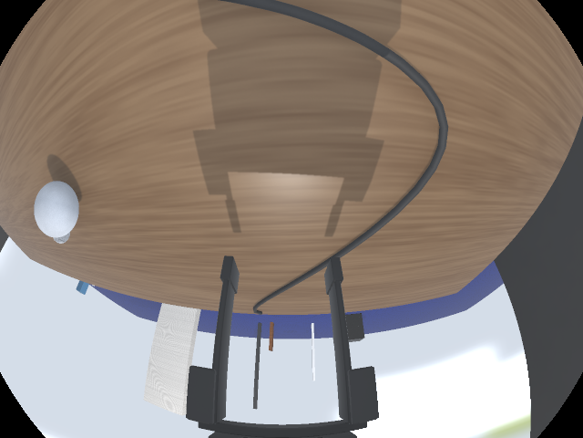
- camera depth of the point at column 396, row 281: 21.8 centimeters
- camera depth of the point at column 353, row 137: 9.4 centimeters
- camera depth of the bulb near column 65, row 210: 9.3 centimeters
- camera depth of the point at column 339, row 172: 11.0 centimeters
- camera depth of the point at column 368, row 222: 14.0 centimeters
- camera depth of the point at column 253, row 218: 13.9 centimeters
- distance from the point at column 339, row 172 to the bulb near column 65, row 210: 21.4 centimeters
